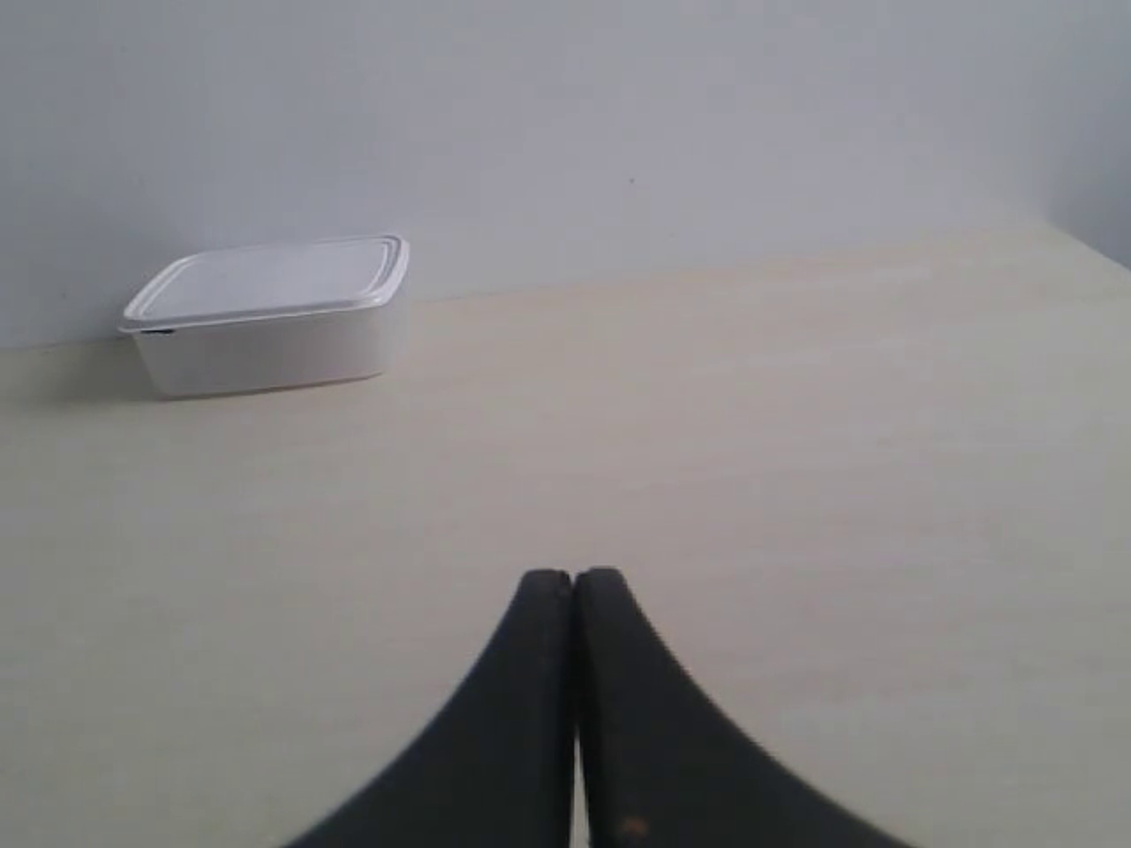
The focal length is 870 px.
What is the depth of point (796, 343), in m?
0.596
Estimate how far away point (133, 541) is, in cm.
48.1
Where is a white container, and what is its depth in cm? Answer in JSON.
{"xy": [250, 318], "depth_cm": 59.5}
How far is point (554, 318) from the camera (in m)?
0.680
